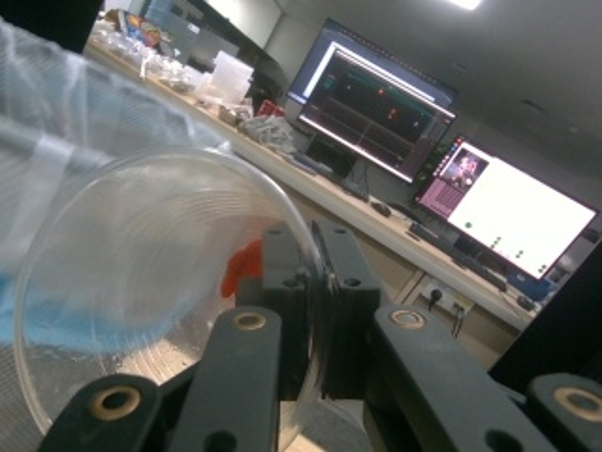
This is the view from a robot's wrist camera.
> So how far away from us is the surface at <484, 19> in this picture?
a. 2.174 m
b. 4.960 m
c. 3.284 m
c
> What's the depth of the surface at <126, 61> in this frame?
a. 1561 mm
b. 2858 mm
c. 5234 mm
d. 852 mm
a
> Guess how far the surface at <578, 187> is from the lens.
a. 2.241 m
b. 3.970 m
b
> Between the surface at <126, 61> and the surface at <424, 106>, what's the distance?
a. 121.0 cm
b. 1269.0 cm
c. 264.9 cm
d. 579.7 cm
a
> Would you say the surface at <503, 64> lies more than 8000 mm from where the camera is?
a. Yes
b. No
b
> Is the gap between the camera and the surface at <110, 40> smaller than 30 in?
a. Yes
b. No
b
